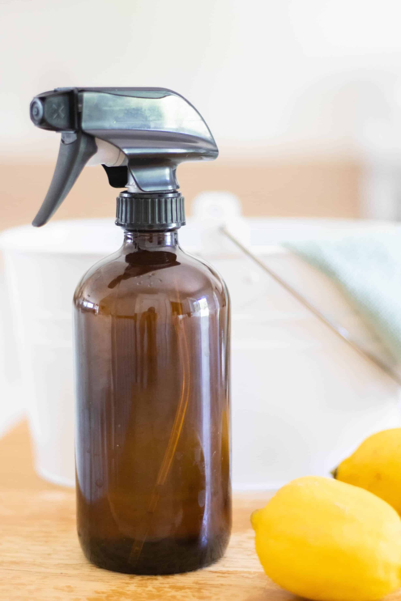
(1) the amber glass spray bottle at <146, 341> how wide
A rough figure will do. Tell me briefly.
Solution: Something like 7 cm.
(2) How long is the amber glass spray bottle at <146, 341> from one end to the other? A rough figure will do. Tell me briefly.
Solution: Best guess, 24 cm.
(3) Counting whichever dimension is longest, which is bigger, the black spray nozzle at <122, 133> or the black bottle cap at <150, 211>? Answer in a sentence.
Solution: That's the black spray nozzle.
